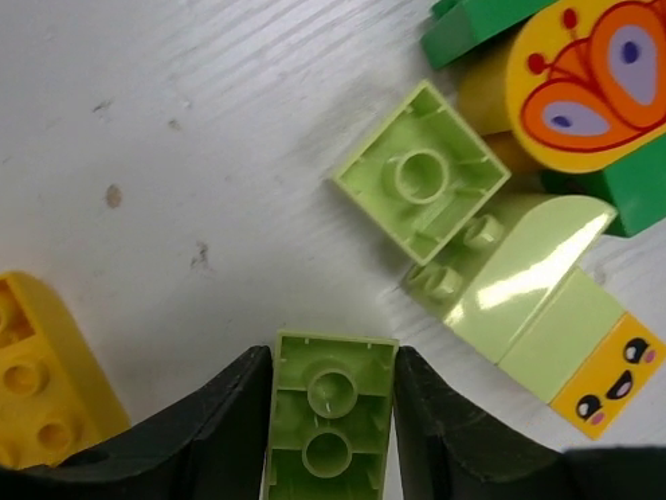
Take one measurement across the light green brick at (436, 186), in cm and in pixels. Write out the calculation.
Actual size ≈ 3.1 cm
Opposite edges: (378, 129), (469, 218)
Size in pixels = sqrt((469 - 378)^2 + (218 - 129)^2) = 127 px
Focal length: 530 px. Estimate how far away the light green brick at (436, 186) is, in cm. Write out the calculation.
Depth = focal length * actual size / size in pixels = 530 * 3.1 / 127 = 12.9 cm
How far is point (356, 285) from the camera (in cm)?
15.1
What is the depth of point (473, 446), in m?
0.077
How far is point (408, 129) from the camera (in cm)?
12.7
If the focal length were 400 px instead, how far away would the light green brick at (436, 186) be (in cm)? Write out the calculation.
Depth = focal length * actual size / size in pixels = 400 * 3.1 / 127 = 9.8 cm
